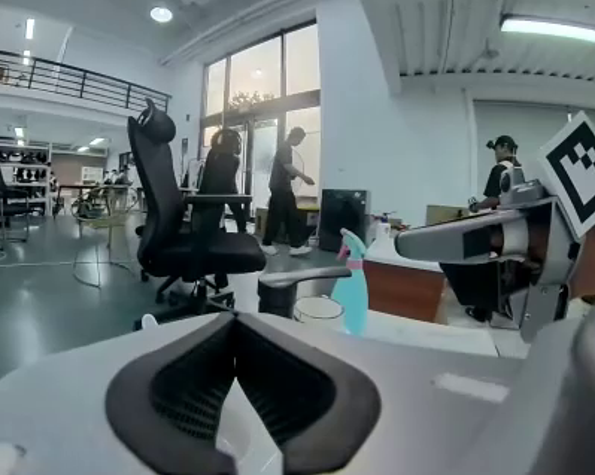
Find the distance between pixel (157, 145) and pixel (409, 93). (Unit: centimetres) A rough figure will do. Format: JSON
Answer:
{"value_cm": 365}
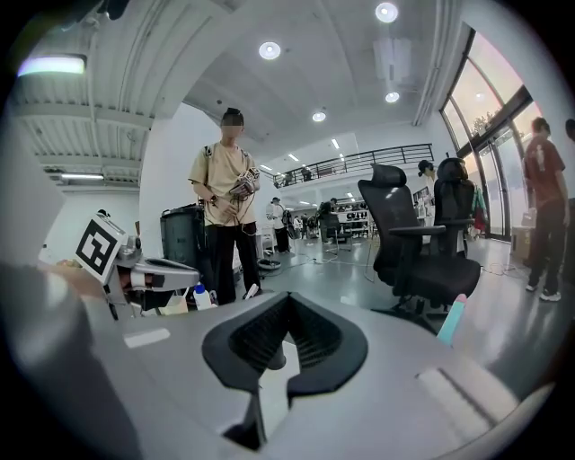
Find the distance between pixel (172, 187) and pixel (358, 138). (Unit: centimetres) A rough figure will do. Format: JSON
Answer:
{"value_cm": 698}
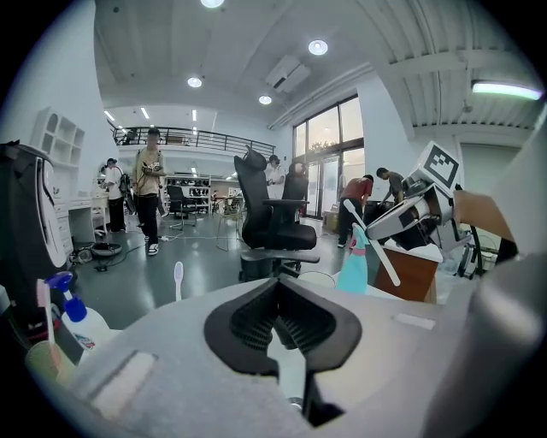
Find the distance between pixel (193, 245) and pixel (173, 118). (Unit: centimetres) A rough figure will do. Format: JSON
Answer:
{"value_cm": 660}
